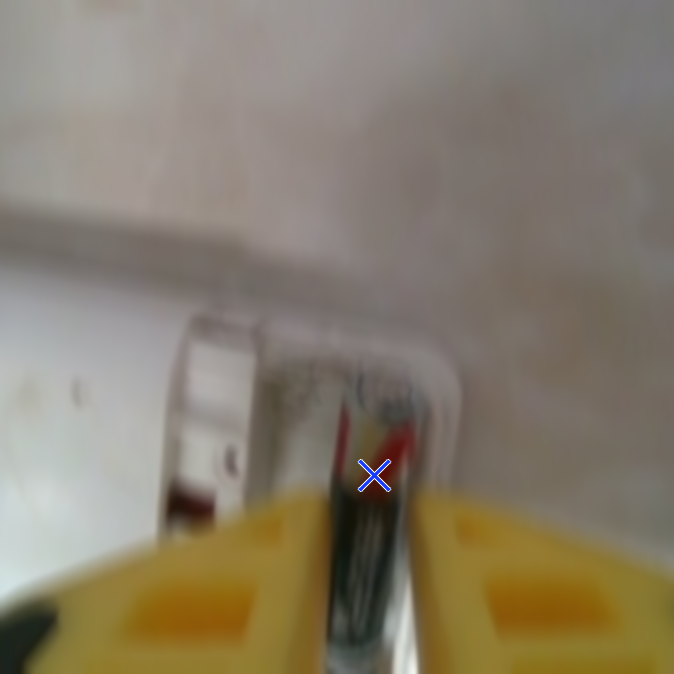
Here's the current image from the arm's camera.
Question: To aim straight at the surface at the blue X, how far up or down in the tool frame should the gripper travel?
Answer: 0.3 inches up

